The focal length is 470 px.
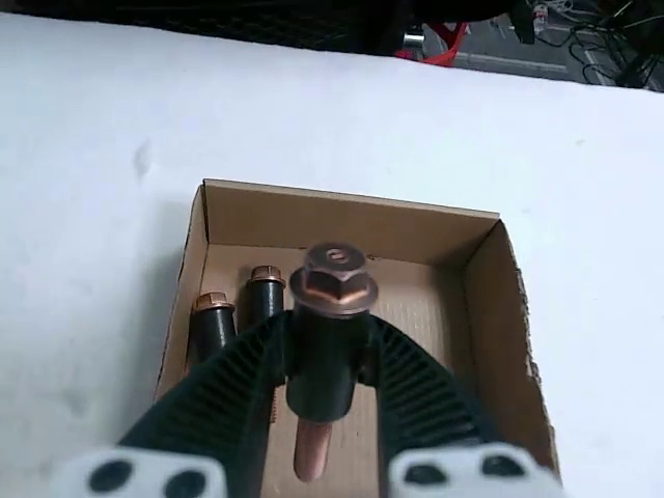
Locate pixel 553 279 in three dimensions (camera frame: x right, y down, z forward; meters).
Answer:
(0.127, 0.018, 0.287)

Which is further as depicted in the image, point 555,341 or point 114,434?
point 555,341

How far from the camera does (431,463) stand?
0.254 ft

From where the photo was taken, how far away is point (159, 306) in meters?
0.234

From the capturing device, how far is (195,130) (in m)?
0.297

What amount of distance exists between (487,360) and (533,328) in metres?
0.050

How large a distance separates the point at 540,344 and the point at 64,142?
29.6 cm

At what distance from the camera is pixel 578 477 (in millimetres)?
228

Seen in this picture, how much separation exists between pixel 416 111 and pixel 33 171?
0.247 m

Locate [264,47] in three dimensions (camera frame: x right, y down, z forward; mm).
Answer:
(-60, -151, 351)

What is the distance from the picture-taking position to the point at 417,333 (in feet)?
0.825

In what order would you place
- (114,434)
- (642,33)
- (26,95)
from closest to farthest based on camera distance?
(114,434) < (26,95) < (642,33)

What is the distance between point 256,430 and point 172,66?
298 mm

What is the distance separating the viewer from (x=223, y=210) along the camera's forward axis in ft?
0.753

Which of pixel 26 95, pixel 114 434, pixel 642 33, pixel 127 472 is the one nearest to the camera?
pixel 127 472

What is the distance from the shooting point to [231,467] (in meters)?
0.078

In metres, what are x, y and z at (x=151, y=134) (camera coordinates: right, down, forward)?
(-0.119, -0.071, 0.289)

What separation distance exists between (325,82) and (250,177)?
0.106m

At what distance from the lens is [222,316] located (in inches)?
8.52

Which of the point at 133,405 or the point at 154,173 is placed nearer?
the point at 133,405

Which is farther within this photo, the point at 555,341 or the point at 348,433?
the point at 555,341

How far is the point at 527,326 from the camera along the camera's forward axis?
21.3 centimetres

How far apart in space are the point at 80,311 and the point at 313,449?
151 mm
